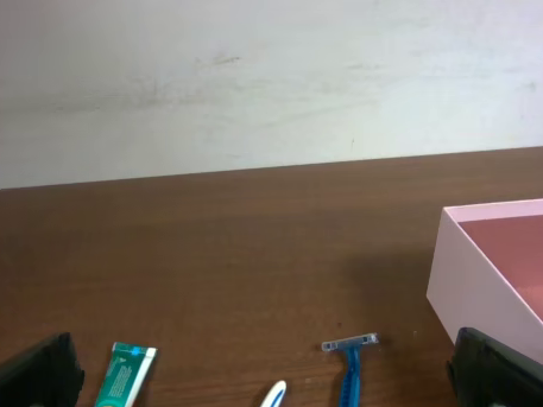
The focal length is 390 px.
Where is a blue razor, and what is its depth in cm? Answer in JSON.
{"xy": [351, 344], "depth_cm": 29.3}
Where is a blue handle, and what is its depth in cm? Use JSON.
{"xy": [351, 387], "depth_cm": 26.5}
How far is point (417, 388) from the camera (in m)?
0.269
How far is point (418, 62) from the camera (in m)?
0.548
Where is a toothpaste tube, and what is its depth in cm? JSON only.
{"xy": [131, 356], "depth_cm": 29.9}
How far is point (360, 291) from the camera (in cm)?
36.0
